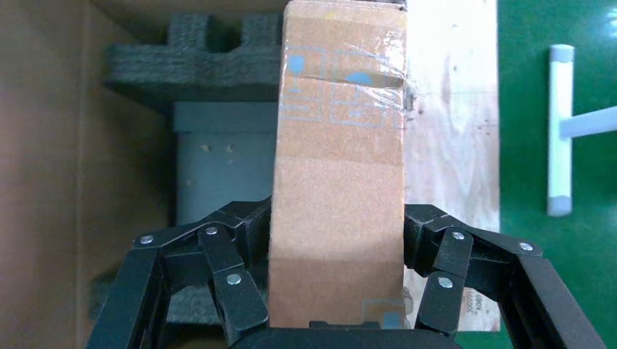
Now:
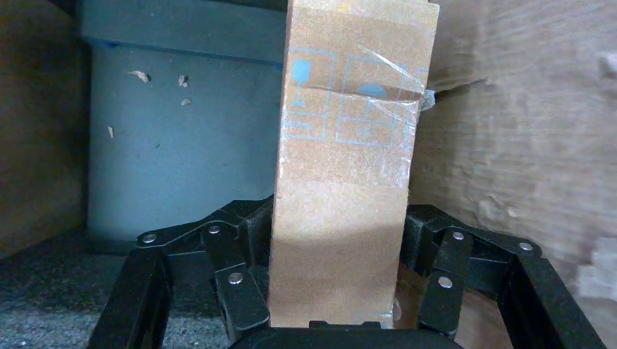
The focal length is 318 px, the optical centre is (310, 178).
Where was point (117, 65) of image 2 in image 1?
[191, 143]
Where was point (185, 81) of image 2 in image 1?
[231, 148]
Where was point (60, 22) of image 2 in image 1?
[160, 121]
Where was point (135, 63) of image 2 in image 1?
[202, 141]
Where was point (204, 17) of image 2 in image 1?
[240, 111]
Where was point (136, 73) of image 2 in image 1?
[202, 147]
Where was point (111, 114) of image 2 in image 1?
[188, 172]
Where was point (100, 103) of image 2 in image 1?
[182, 166]
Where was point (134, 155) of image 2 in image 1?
[202, 196]
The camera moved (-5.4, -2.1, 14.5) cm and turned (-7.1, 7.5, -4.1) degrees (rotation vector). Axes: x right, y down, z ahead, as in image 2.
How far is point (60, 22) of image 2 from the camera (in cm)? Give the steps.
Same point in image 1: (160, 121)
Lens distortion: small
Without the rotation = (160, 121) rotated by (7.1, -7.5, 4.1) degrees = (106, 60)
Parallax in x = 106 - 60 = 46 px
Pixels from centre = 106 - 310 = -204 px
Depth = (focal length · move right - pixels from centre · move ahead) / parallax = (318 · (-5.4) - (-204) · 14.5) / 46 = (-1717.2 - (-2958)) / 46 = 1240.8 / 46 = 27.0 cm
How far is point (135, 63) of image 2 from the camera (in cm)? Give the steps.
Same point in image 1: (202, 141)
Lens distortion: small
Without the rotation = (202, 141) rotated by (7.1, -7.5, 4.1) degrees = (154, 87)
Parallax in y = 87 - 63 = 24 px
Pixels from centre = 87 - 178 = -91 px
Depth = (focal length · move down - pixels from centre · move ahead) / parallax = (318 · (-2.1) - (-91) · 14.5) / 24 = (-667.8 - (-1319.5)) / 24 = 651.7 / 24 = 27.2 cm
